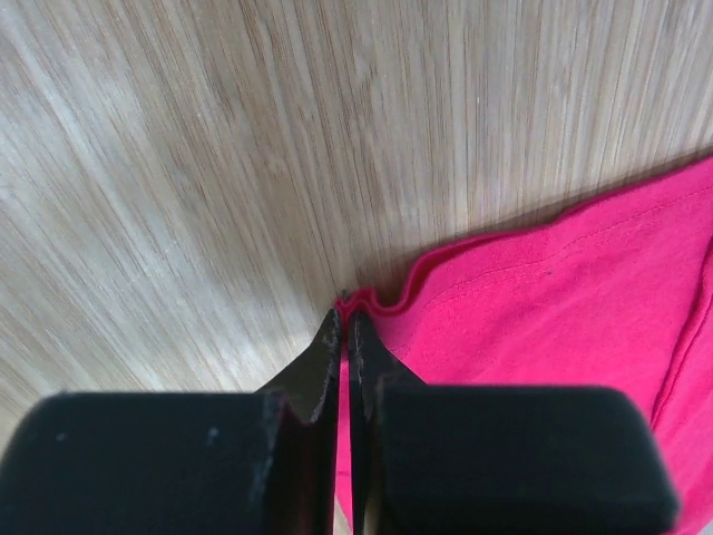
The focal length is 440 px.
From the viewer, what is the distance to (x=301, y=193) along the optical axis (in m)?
0.122

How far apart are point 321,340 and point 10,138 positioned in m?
0.086

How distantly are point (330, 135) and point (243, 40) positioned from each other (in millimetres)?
30

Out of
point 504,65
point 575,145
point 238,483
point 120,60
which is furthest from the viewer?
point 575,145

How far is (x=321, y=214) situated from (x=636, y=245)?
0.125 metres

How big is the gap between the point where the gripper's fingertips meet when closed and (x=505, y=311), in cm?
6.4

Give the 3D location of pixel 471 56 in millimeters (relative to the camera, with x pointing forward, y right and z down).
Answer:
(113, 30, -55)

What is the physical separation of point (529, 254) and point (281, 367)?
98mm

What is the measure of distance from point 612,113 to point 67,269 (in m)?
0.166

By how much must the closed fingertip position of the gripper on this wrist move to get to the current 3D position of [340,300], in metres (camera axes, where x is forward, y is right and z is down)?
(-0.001, -0.002, -0.008)

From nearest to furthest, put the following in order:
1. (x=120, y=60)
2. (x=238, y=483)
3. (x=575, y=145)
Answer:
(x=238, y=483)
(x=120, y=60)
(x=575, y=145)

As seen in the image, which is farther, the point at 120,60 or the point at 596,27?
the point at 596,27

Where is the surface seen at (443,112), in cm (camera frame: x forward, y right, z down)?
(12.0, 2.4, -4.3)

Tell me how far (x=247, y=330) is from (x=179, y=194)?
0.171ft

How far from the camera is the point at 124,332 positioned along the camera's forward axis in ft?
0.437

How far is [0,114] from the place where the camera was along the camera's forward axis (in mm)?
93

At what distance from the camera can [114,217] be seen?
0.112m

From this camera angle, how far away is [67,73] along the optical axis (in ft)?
0.302

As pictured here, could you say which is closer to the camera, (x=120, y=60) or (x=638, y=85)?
(x=120, y=60)

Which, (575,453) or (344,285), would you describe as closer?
(575,453)

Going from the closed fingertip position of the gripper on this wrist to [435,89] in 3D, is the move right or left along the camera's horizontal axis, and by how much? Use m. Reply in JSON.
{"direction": "right", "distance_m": 0.024}

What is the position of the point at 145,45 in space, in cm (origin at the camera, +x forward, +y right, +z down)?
(9.3, -4.6, -4.8)

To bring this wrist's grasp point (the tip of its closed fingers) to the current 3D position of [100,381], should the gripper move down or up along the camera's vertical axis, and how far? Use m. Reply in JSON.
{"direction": "down", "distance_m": 0.018}

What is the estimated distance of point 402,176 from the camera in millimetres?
128

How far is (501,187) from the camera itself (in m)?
0.140

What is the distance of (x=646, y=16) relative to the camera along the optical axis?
0.119 meters

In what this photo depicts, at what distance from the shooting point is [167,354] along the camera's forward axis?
0.469 feet
